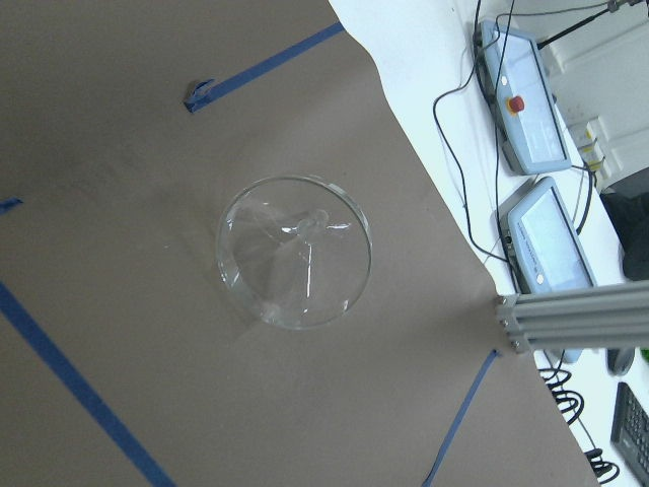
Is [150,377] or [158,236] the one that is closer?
[150,377]

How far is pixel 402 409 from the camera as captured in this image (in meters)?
0.441

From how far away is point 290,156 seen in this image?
418 mm

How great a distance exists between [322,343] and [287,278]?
0.209ft

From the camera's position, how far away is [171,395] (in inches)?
12.28

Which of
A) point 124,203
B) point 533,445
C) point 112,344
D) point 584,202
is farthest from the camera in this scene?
point 584,202

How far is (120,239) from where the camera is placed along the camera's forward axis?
31.1cm

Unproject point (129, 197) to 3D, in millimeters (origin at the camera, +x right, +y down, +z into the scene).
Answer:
(-133, -33, 320)

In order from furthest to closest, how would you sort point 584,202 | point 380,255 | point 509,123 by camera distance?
point 584,202, point 509,123, point 380,255

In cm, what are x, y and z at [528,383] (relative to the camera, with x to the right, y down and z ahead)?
(25.6, 17.2, 58.8)

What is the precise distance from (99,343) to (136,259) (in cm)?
5.8

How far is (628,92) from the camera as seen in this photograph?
6.780ft

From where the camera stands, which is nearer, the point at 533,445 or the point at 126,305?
the point at 126,305

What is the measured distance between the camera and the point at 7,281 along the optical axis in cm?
26.7

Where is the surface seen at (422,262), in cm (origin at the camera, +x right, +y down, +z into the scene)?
(10.5, 1.8, 50.4)

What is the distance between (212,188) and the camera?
363mm

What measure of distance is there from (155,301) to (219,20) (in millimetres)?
243

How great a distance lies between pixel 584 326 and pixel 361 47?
1.276ft

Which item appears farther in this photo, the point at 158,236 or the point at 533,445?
the point at 533,445

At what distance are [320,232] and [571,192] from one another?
0.819 metres

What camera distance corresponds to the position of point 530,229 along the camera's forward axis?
32.74 inches

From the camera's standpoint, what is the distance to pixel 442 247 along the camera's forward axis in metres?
0.530

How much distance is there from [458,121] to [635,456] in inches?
31.00
